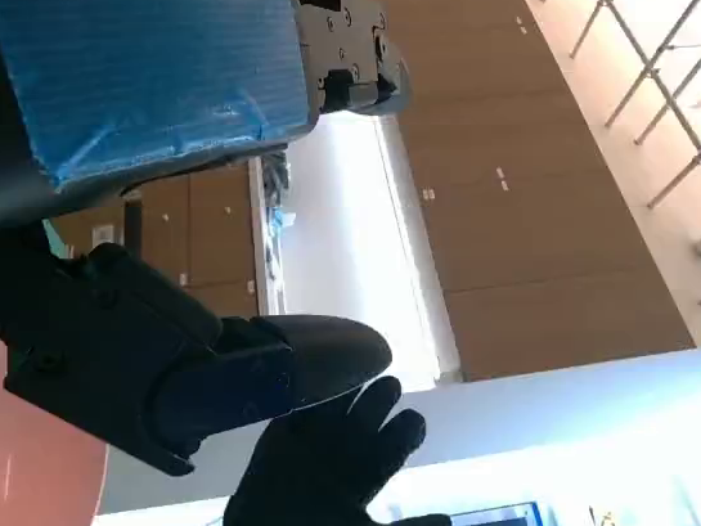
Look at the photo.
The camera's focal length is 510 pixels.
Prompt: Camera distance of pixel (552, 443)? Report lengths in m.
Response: 1.03 meters.

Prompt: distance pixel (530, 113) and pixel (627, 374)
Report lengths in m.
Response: 1.33 meters.

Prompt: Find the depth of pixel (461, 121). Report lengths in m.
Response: 2.08 meters.

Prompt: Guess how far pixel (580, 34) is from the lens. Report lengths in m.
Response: 2.94 meters.

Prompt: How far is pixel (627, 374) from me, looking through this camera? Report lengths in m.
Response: 1.10 meters.

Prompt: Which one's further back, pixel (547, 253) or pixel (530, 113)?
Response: Pixel (530, 113).

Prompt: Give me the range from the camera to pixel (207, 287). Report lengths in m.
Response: 1.72 meters.

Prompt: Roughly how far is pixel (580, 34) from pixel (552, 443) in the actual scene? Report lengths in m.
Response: 2.71 meters.

